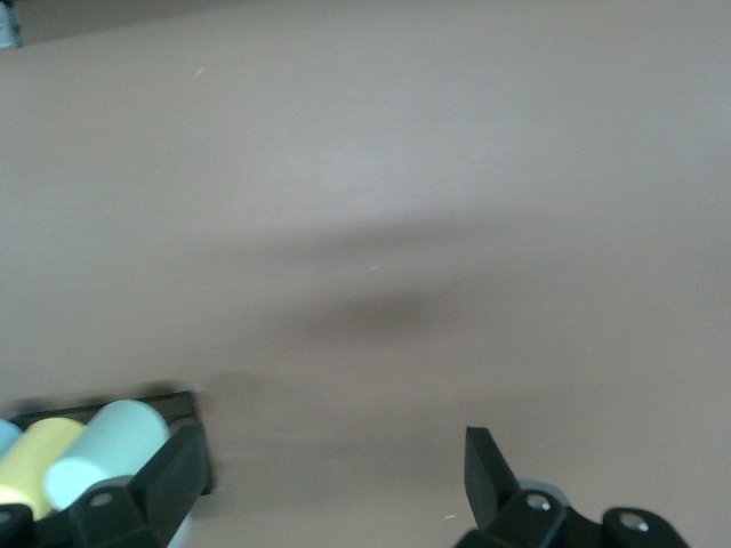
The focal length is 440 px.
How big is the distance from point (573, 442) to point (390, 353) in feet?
0.81

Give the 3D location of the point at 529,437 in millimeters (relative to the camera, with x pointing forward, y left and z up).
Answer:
(526, -193, -194)

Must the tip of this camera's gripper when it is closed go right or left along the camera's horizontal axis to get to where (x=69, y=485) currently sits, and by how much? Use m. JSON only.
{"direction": "left", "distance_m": 0.241}

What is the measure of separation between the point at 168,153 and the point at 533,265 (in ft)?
1.38

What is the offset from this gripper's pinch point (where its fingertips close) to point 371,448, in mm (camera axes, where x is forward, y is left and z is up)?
(367, -15, -148)

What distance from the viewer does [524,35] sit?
452 mm

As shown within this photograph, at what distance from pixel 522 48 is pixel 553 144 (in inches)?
4.07

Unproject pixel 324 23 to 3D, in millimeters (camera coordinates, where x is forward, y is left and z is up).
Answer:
(452, 45, 260)

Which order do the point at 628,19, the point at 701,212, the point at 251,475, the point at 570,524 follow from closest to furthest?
the point at 570,524 < the point at 628,19 < the point at 701,212 < the point at 251,475

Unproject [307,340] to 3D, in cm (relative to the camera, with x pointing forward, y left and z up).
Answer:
(50.9, 7.0, -7.5)

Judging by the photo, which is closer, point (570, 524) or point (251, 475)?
point (570, 524)

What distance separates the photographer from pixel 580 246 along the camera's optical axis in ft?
1.60

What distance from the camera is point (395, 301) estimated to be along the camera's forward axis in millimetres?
500

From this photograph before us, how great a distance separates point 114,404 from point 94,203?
8.67 inches

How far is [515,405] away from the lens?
1.704ft

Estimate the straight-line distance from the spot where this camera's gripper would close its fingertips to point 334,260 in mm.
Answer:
339

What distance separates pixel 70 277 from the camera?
1.644 feet

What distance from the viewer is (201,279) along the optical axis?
1.637 feet

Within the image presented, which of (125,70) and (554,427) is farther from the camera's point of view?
(554,427)

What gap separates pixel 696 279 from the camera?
49.1 cm

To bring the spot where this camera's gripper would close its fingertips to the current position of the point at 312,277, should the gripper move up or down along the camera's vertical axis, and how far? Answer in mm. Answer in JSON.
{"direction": "up", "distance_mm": 57}

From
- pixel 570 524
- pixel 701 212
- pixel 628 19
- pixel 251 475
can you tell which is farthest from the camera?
pixel 251 475

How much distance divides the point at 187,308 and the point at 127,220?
118 mm

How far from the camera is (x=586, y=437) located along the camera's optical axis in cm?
52.5

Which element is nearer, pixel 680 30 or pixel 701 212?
pixel 680 30

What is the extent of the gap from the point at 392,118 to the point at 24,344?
0.50 meters

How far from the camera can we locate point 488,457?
0.410 ft
